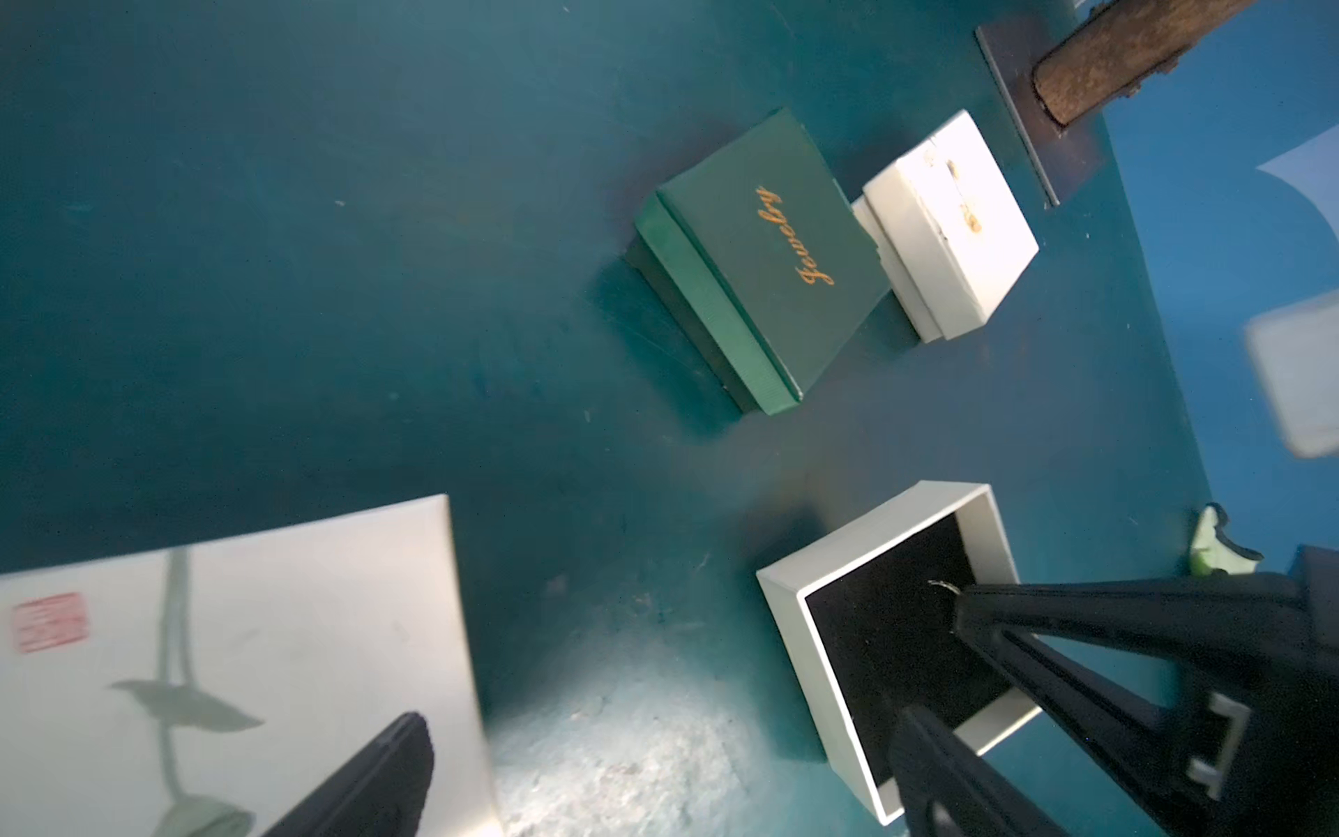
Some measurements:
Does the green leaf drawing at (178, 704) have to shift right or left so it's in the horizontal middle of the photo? right
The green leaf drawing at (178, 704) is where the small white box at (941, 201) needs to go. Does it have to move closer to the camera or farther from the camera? closer
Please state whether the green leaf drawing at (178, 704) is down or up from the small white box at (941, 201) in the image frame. down
